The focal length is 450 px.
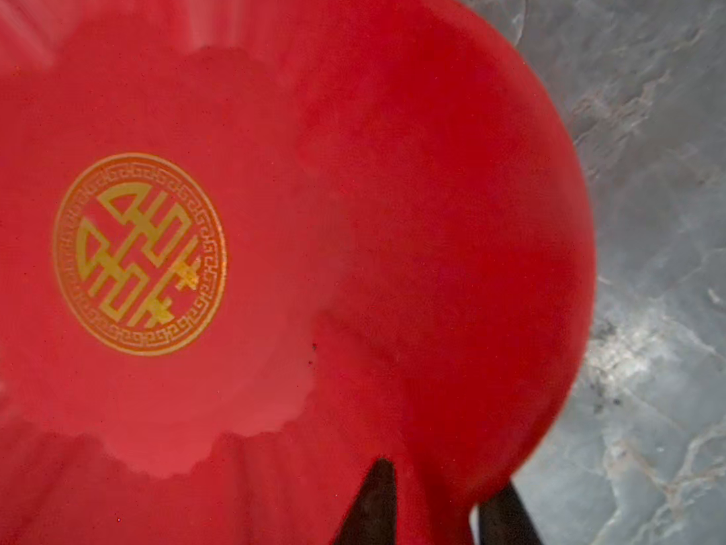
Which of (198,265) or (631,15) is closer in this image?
(631,15)

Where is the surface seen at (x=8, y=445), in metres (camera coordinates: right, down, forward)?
(-0.113, 0.052, 0.174)

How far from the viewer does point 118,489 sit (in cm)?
16.6

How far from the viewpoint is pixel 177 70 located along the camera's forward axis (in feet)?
0.463

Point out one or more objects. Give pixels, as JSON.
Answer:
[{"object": "red flower-shaped dish", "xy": [451, 171]}]

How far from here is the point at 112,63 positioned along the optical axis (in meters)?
0.147

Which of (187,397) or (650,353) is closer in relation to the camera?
(650,353)

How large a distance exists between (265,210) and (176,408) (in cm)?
6.9

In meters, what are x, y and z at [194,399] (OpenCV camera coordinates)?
(-0.052, 0.037, 0.159)

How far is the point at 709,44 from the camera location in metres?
0.100

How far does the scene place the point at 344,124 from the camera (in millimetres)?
122

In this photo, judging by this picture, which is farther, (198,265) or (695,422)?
(198,265)

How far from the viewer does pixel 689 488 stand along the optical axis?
12.3 cm

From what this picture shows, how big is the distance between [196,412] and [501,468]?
11.1 centimetres

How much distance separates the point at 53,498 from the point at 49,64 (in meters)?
0.128

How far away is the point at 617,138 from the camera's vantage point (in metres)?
0.111

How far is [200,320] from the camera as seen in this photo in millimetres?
154

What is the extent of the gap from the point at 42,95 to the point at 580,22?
0.544 feet
